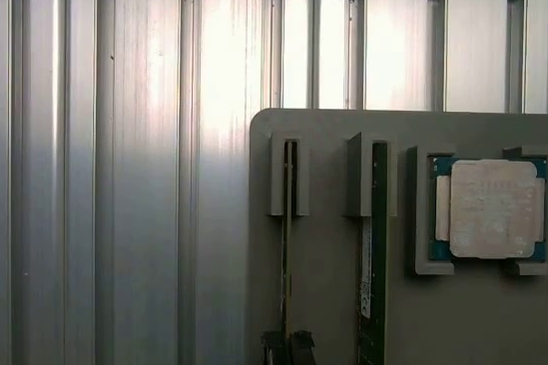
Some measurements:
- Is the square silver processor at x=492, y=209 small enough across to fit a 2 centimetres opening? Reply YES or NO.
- NO
